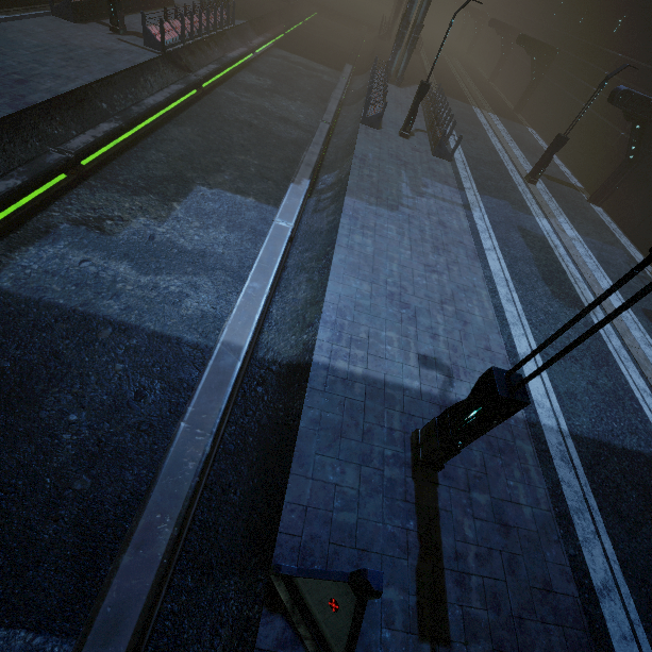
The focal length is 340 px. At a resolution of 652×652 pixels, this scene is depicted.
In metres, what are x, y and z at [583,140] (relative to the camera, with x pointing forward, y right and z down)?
(22.87, 17.23, -12.38)

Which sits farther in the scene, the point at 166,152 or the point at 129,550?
the point at 166,152

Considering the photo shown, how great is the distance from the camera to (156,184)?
37.4 ft

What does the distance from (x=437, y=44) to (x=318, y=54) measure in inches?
1272

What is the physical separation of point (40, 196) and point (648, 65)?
29928 millimetres

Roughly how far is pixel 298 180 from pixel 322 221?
2123 mm

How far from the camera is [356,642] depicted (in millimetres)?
3949

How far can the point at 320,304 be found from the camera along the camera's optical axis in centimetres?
847

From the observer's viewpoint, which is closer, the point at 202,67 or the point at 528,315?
the point at 528,315

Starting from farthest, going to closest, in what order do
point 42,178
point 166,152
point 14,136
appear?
1. point 166,152
2. point 14,136
3. point 42,178

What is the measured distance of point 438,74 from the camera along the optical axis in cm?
3370

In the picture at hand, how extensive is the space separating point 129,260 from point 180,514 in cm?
668

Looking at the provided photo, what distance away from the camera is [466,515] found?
19.2 feet

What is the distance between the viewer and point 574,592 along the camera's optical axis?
550 centimetres

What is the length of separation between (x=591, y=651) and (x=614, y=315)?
5.32 meters

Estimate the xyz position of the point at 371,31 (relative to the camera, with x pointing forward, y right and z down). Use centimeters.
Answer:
(4489, 601, -3867)

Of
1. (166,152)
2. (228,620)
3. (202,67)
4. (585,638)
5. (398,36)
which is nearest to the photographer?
(228,620)

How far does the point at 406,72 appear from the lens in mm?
29963

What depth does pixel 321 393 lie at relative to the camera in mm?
6634

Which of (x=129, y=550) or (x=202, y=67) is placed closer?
(x=129, y=550)

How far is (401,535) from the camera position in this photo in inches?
211

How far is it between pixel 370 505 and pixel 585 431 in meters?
5.82

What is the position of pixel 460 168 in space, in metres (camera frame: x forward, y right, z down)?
(17.39, 6.83, -8.02)
